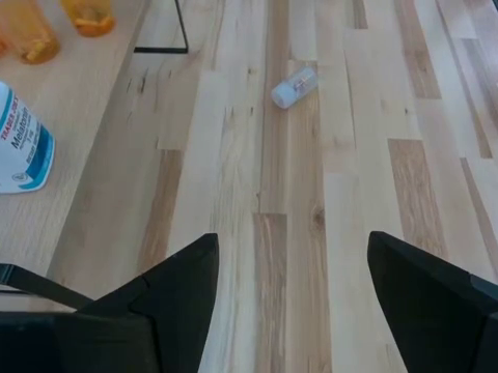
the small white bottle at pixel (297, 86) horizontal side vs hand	Right
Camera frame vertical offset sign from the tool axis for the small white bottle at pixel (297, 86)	Up
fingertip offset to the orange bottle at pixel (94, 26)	16.6cm to the left, 9.3cm up, 24.3cm forward
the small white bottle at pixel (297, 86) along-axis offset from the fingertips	38.9cm
